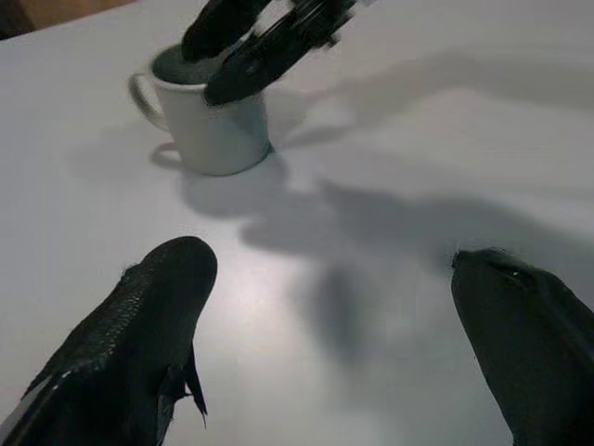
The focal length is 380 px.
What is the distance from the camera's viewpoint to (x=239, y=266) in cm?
23.9

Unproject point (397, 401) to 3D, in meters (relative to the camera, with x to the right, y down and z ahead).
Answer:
(0.048, 0.086, 0.184)

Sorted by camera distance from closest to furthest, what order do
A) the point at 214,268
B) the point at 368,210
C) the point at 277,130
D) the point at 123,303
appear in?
the point at 123,303 → the point at 214,268 → the point at 368,210 → the point at 277,130

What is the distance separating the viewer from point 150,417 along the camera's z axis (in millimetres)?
68

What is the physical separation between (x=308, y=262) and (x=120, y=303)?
0.18 meters

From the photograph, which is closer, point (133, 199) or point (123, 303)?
point (123, 303)

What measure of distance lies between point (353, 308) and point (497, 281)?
5.63 inches

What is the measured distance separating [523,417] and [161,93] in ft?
0.81

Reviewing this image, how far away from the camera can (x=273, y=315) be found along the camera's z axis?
0.22 metres

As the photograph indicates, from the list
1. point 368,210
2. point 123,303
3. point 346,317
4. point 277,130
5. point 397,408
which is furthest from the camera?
point 277,130

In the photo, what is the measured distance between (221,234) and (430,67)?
0.27m

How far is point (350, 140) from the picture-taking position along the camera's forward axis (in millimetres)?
308

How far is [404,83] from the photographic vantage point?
1.164 ft

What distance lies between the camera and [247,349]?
0.673 ft

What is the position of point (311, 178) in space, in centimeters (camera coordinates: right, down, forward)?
(1.0, -3.4, 28.4)

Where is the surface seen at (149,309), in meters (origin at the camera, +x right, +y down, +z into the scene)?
(-0.027, 0.015, 0.068)

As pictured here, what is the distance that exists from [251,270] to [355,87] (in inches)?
8.33

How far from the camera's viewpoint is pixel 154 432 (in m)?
0.07

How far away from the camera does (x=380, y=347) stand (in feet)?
0.66

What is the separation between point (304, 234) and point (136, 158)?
15.7 cm

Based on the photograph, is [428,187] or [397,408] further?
[428,187]

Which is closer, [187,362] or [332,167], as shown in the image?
[187,362]

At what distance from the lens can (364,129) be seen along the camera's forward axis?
0.32m
